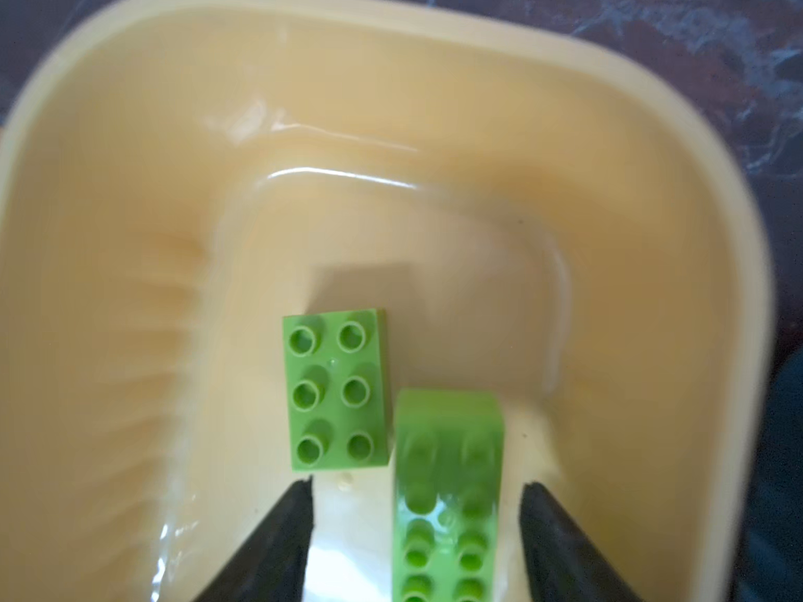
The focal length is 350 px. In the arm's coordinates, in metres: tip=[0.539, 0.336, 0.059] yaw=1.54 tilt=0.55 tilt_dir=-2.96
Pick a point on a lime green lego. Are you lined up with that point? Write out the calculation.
Lime green lego: pixel (333, 345)
Going straight down, the gripper lands at: (408, 497)
Gap right in the picture ≈ -0.025 m
Gap up in the picture ≈ 0.037 m
Picture right, in the arm's axes = (cos(yaw), sin(yaw)) = (cos(1.54), sin(1.54)) = (0.031, 1.000)
Picture up, in the arm's axes = (-sin(yaw), cos(yaw)) = (-1.000, 0.031)
Move = gap right · picture right + gap up · picture up = -0.025 · (0.031, 1.000) + 0.037 · (-1.000, 0.031) = (-0.038, -0.024) m
New position = tip + move = (0.539, 0.336) + (-0.038, -0.024) = (0.501, 0.312) m
Distance to move = √((-0.038)² + (-0.024)²) = 0.045 m
Lined up (within 0.02 m)? 0.045 ≥ 0.02, so no
